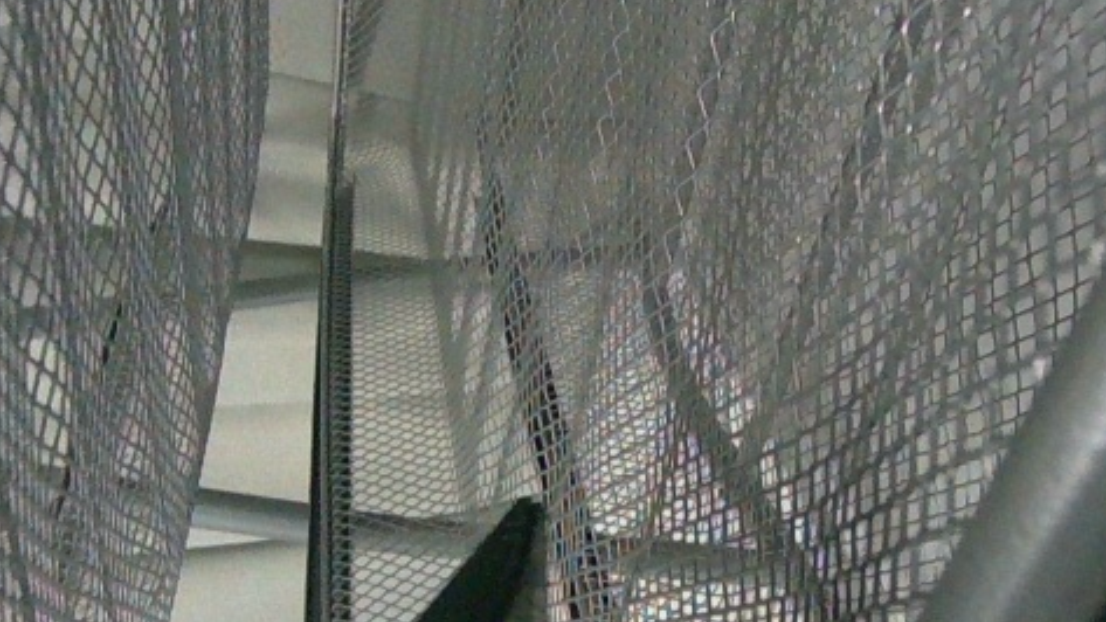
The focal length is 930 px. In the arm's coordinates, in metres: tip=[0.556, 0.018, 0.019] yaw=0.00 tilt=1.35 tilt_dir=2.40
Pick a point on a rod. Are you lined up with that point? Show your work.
Rod: at (1100, 358)
Going straight down, the gripper lands at: (728, 508)
Error right in the picture ~ 0.035 m
Error up in the picture ~ 0.013 m
Picture right, in the arm's axes = (cos(yaw), sin(yaw)) = (cos(0.00), sin(0.00)) = (1.000, 0.000)
Picture up, in the arm's axes = (-sin(yaw), cos(yaw)) = (0.000, 1.000)
Move = error right * picture right + error up * picture up = 0.035 * (1.000, 0.000) + 0.013 * (0.000, 1.000) = (0.035, 0.013) m
Target = tip + move = (0.556, 0.018) + (0.035, 0.013) = (0.591, 0.031) m
Distance to move = sqrt(0.035**2 + 0.013**2) = 0.037 m
Lined up (within 0.02 m)? 0.037 >= 0.02, so no
